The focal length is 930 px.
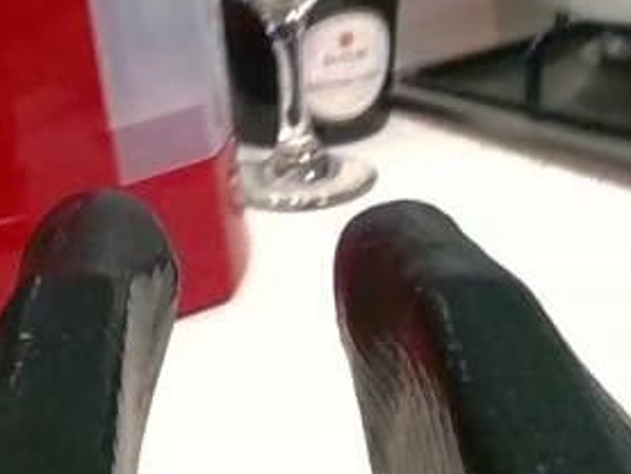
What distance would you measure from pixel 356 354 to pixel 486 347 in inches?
1.19

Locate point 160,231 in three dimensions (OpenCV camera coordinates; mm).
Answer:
(-17, -1, 98)

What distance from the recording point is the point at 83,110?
276 millimetres

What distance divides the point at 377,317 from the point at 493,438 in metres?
0.026

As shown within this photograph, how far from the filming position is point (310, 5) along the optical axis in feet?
1.318

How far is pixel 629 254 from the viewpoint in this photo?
13.70 inches

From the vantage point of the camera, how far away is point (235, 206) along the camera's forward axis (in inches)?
13.22

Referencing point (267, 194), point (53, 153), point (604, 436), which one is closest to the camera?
point (604, 436)

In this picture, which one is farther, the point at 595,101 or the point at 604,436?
the point at 595,101

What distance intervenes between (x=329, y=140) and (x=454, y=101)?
72 millimetres

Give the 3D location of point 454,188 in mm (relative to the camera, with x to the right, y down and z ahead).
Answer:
(59, -22, 417)

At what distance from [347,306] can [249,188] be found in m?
0.317

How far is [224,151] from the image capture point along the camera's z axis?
321mm

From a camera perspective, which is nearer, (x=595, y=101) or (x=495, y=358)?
(x=495, y=358)

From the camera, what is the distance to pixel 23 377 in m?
0.066

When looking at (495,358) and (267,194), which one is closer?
(495,358)

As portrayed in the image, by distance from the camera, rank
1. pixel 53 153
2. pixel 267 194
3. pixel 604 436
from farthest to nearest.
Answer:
pixel 267 194 > pixel 53 153 > pixel 604 436

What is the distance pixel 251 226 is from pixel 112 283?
0.318 metres

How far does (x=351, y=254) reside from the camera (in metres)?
0.101

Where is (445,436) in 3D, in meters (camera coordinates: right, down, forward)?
(0.009, 0.014, 0.071)

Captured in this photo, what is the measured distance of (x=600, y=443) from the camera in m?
0.067

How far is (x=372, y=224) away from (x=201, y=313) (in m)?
0.236

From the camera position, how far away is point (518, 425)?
0.068 metres
